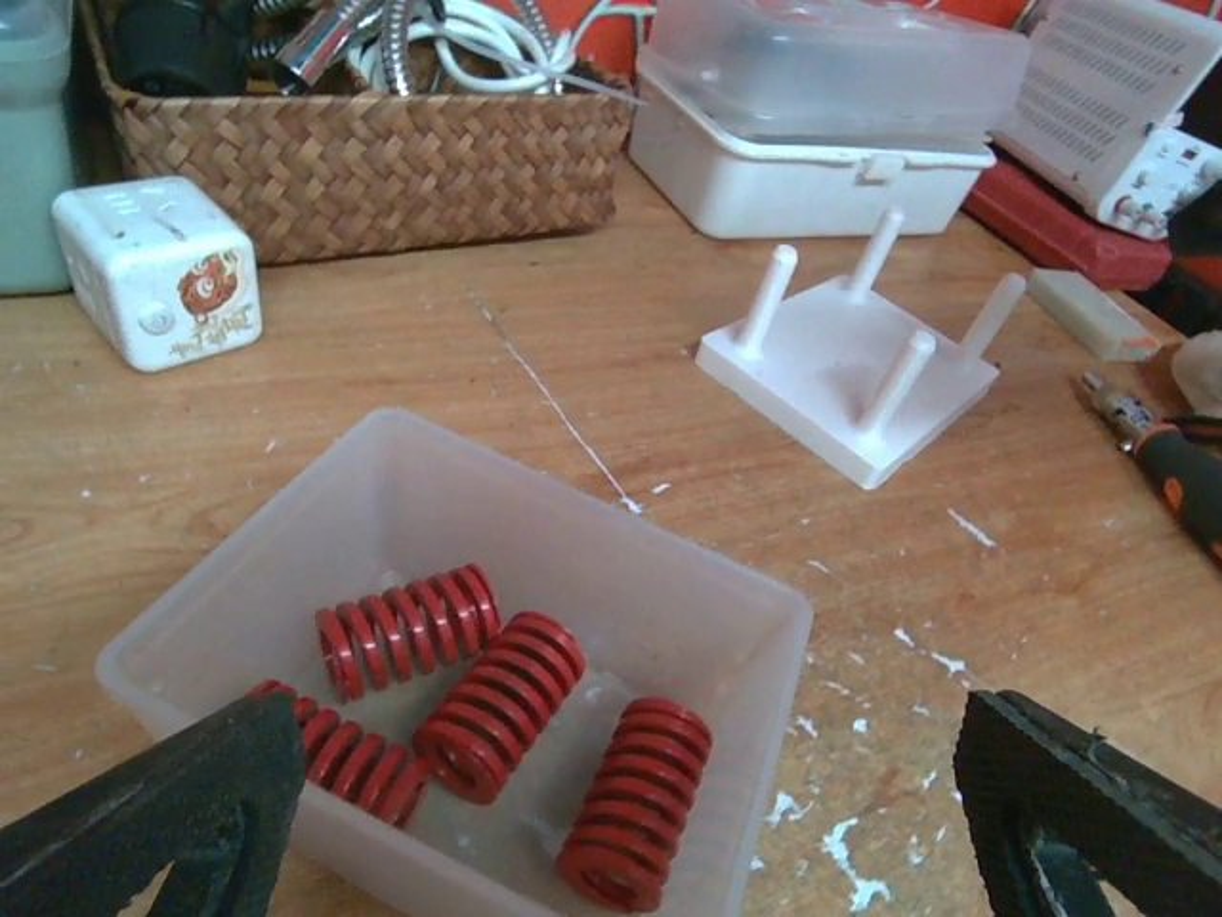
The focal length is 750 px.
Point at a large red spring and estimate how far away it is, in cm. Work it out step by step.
Pixel: (409, 629)
Edge pixels: (325, 659), (495, 602)
Size in the image = √((495 − 325)² + (659 − 602)²) = 179 px
Physical size ≈ 5.2 cm
Depth = focal length × physical size ÷ size in the image = 750 × 5.2 ÷ 179 = 21.8 cm
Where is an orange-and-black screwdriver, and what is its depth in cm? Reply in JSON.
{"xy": [1186, 472], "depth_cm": 40.5}
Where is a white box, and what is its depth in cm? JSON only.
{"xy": [739, 190], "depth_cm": 49.3}
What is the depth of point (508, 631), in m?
0.234
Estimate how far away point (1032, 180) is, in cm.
66.4
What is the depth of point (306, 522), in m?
0.209
